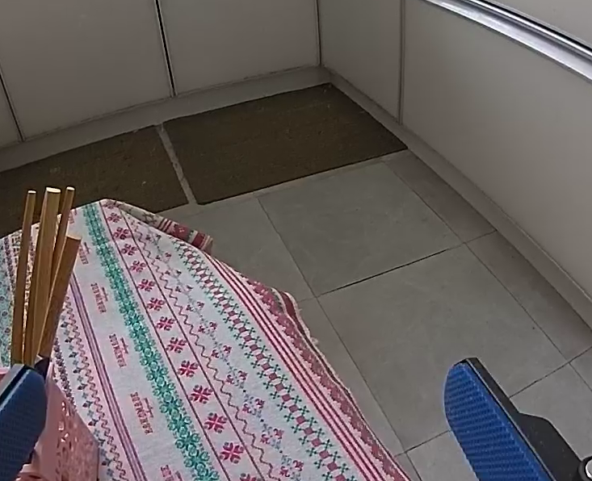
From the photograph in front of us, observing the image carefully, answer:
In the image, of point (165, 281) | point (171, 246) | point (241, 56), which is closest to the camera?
point (165, 281)

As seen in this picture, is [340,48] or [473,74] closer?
[473,74]

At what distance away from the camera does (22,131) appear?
105.8 cm

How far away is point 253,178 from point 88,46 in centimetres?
49.2

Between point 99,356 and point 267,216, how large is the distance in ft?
1.87

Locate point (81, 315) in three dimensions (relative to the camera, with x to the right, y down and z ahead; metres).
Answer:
(-0.199, 0.072, 0.433)

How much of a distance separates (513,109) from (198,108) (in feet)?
2.64

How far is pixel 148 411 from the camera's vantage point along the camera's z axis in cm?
35.8

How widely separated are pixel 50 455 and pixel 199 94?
1.08 m

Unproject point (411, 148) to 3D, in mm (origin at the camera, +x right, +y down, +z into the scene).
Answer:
(258, -203, 1074)

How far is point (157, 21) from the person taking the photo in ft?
3.40

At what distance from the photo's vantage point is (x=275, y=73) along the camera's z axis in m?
1.25

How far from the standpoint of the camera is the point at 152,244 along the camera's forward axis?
51.1cm

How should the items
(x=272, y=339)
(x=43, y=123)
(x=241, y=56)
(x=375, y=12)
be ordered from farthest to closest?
(x=241, y=56), (x=43, y=123), (x=375, y=12), (x=272, y=339)

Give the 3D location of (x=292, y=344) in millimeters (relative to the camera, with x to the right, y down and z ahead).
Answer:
(-2, 85, 406)

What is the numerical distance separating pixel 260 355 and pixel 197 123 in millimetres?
937

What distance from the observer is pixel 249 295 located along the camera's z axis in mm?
449

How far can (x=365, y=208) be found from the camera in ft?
3.09

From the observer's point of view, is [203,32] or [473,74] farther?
[203,32]

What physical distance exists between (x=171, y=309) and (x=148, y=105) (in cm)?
86.7

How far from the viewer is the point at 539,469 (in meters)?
0.07

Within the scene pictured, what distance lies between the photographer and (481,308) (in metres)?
0.75

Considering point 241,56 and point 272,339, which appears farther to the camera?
point 241,56
